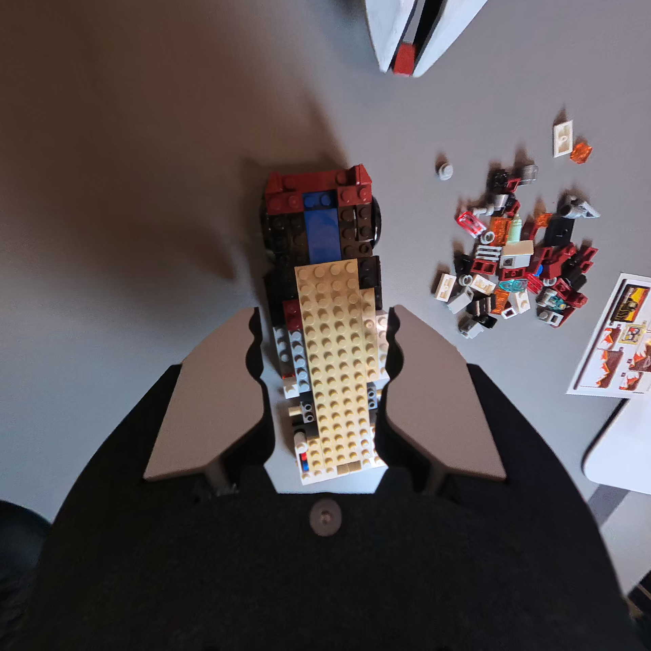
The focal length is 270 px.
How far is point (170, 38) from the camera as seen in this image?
114 millimetres

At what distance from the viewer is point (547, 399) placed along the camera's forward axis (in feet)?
0.722

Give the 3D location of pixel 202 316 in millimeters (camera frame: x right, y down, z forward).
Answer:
(-68, -5, 152)

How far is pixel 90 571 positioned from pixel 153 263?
0.127 metres

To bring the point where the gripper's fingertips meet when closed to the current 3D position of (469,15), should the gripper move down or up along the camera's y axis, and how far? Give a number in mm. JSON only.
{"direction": "up", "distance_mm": 105}

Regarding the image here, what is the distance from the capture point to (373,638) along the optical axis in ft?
0.122

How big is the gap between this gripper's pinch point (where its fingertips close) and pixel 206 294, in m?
0.065

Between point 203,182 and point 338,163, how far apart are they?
68 mm

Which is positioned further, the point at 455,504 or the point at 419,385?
the point at 419,385

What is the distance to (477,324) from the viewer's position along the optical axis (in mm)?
176

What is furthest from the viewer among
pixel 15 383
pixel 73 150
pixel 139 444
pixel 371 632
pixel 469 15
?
pixel 15 383

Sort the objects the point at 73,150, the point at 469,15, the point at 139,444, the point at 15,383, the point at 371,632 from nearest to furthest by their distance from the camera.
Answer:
1. the point at 371,632
2. the point at 139,444
3. the point at 469,15
4. the point at 73,150
5. the point at 15,383

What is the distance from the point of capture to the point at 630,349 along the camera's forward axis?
217mm

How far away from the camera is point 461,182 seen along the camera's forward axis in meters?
0.154

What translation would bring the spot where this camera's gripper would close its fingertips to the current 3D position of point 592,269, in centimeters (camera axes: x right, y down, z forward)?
(18.5, -3.0, 4.4)

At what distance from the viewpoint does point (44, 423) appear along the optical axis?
0.504 feet

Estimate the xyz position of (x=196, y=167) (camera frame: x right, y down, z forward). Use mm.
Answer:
(-61, -75, 130)

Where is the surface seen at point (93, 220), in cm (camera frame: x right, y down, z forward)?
(-11.0, -4.9, 12.9)

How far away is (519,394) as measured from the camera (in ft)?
0.698

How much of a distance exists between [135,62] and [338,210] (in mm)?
103

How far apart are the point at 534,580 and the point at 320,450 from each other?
139mm

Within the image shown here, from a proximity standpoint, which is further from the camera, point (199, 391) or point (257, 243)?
point (257, 243)

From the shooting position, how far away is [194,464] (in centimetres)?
6.2

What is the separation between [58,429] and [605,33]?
36.7cm

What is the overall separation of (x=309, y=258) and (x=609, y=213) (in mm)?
200

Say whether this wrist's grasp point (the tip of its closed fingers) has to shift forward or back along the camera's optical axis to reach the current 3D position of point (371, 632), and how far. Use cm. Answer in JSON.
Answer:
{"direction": "back", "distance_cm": 10.6}
